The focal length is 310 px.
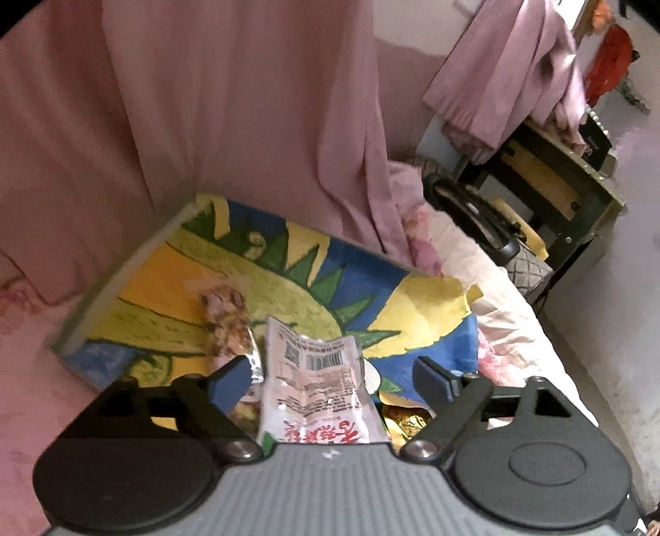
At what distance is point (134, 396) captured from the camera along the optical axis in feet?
0.255

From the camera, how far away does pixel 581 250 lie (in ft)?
4.158

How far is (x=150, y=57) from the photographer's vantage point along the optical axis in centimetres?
18.1

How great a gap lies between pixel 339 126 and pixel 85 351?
0.335m

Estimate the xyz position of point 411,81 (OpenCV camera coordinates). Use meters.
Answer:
(0.140, -0.366, 0.445)

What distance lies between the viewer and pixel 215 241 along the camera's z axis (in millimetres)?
319

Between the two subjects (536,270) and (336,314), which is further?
(536,270)

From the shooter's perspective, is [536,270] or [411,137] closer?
[536,270]

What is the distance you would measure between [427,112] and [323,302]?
1.527 feet

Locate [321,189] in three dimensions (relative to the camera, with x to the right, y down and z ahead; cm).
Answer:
(-1.3, -12.3, 37.4)

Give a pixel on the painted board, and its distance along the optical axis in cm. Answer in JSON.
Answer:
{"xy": [173, 268], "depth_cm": 27.7}

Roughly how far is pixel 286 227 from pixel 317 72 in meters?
0.178

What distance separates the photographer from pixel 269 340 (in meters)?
0.238

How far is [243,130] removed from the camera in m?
0.309

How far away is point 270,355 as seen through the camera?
0.735 ft

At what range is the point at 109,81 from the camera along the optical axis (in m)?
0.187

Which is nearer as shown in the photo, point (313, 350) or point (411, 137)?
point (313, 350)

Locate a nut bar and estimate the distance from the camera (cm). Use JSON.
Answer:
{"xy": [225, 322], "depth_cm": 22.7}

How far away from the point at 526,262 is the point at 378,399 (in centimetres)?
34.8
